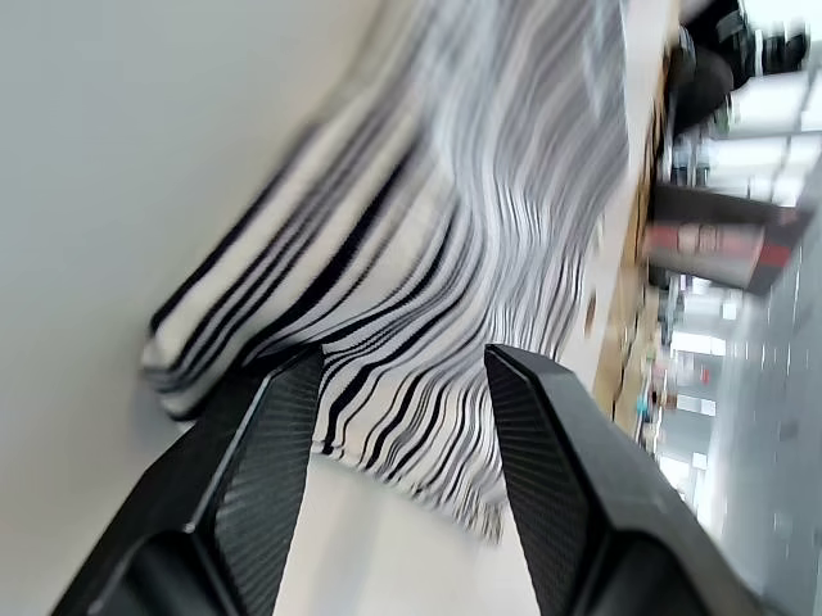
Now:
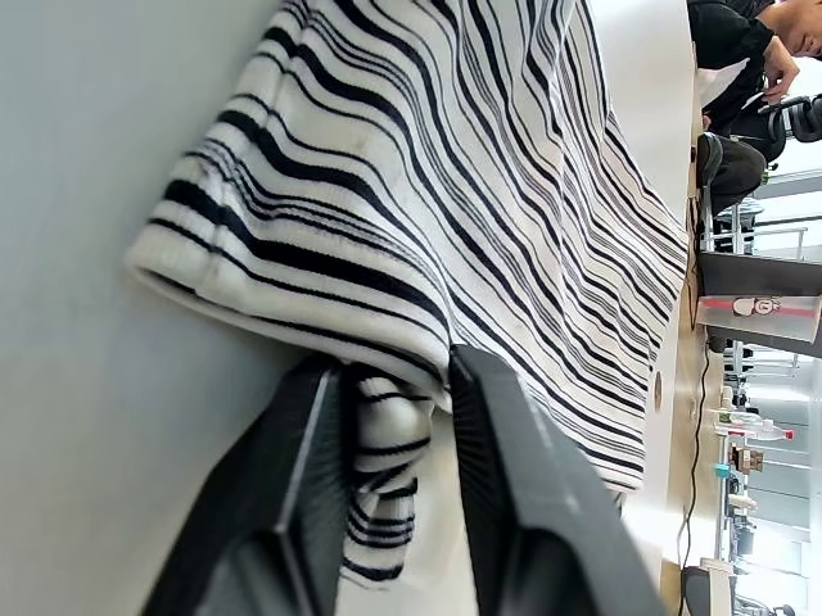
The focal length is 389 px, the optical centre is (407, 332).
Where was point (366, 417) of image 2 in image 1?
moved
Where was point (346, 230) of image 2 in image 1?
moved
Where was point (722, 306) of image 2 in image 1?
[666, 244]
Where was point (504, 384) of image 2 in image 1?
on the gripper
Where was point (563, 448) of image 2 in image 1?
moved
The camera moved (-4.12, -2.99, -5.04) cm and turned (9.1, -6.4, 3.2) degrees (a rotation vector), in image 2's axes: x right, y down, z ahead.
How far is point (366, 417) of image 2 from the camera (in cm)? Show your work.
Same point in image 1: it moved, so can't triangulate
Estimated depth ≈ 8.0 cm
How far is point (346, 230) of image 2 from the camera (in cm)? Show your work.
Same point in image 1: it moved, so can't triangulate
Estimated depth ≈ 7.8 cm
